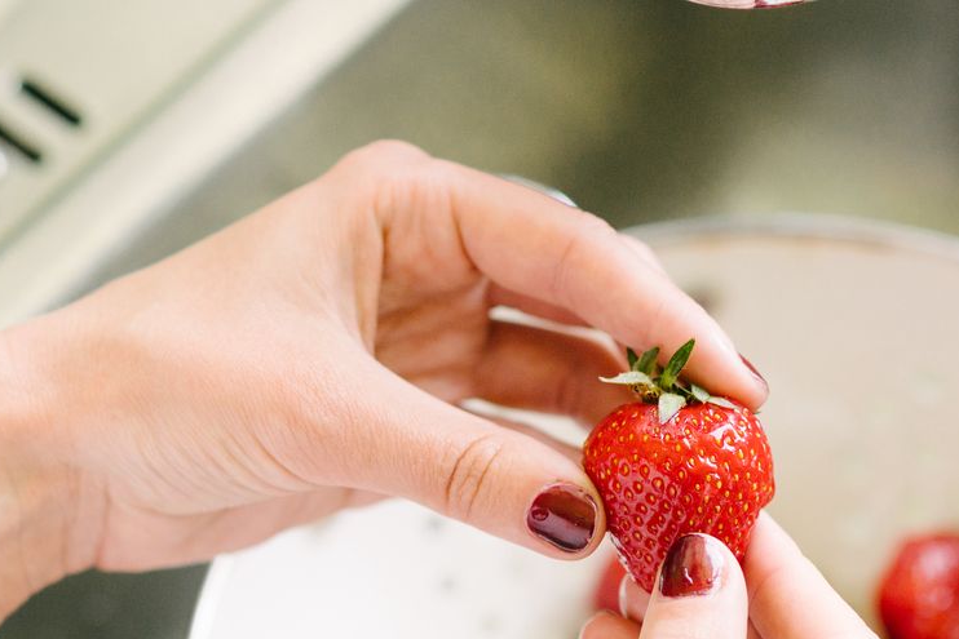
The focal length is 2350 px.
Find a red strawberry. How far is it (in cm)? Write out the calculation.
Location: (677, 466)
Endpoints: (650, 589), (670, 356)
Size in the image = √((670 - 650)² + (589 - 356)²) = 234 px
Physical size ≈ 4.5 cm
Distance = focal length × physical size / size in the image = 2350 × 4.5 / 234 = 45.2 cm
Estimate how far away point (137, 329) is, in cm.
49.0
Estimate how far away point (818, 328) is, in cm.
58.4
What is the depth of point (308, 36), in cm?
57.0
